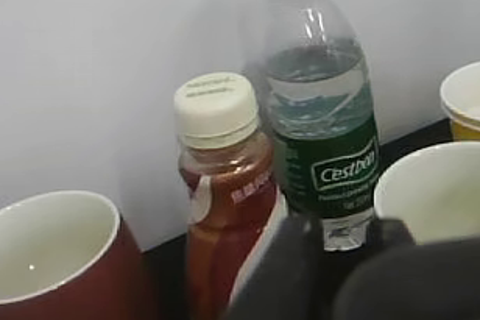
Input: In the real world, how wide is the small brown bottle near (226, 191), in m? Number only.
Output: 0.033
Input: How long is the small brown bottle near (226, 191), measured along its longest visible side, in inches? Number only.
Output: 3.1
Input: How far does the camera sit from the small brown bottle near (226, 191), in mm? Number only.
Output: 285
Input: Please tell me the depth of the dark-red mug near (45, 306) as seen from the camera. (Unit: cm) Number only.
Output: 31.1
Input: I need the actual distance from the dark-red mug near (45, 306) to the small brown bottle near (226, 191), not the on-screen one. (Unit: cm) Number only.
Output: 9.5
